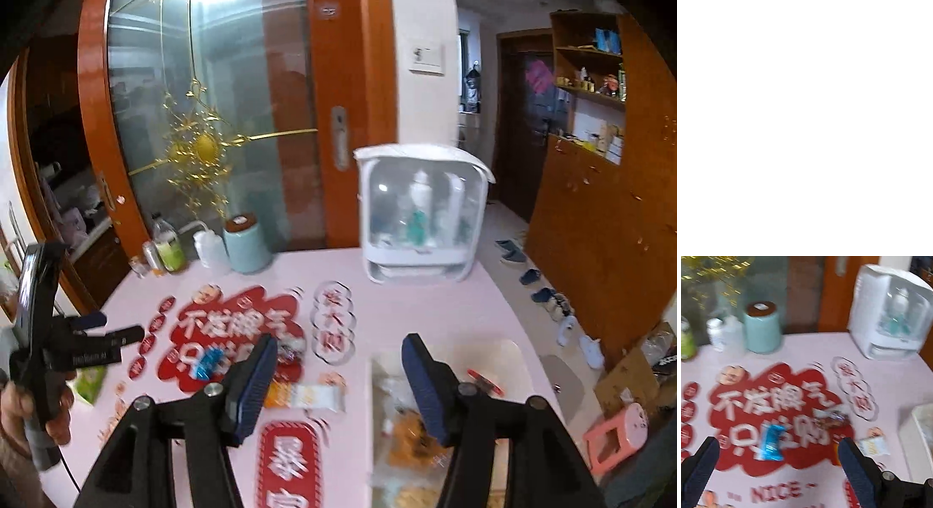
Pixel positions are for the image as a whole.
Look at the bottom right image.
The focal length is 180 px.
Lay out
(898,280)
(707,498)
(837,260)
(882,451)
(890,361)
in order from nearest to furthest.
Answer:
(707,498)
(882,451)
(898,280)
(837,260)
(890,361)

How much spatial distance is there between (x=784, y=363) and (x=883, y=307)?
1.077 feet

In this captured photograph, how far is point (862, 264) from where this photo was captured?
46.6cm

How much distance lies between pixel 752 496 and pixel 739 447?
0.107 metres

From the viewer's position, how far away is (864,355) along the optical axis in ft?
1.874

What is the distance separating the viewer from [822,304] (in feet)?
1.885

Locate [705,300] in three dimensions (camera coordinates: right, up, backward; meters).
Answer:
(-0.308, 0.269, -0.443)

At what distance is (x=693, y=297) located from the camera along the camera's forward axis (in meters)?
0.419

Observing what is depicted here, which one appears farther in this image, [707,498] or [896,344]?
[896,344]

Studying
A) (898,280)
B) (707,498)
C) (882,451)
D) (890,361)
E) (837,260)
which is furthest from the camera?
(890,361)

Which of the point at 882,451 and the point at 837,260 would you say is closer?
the point at 882,451

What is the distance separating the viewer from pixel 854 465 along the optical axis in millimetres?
89

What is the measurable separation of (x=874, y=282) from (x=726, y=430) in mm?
527

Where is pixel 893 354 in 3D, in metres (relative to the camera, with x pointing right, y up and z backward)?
(0.306, 0.098, -0.554)

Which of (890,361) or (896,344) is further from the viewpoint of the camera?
(890,361)

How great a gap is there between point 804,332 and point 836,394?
0.319 metres

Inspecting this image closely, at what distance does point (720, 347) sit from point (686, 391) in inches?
6.84

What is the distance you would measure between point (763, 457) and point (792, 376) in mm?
231

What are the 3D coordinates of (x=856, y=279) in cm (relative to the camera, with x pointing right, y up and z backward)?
(18.1, 34.8, -50.7)

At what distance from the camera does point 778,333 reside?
19.82 inches

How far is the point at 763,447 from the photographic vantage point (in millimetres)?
314

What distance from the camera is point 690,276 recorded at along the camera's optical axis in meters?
0.364

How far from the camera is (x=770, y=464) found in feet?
1.017
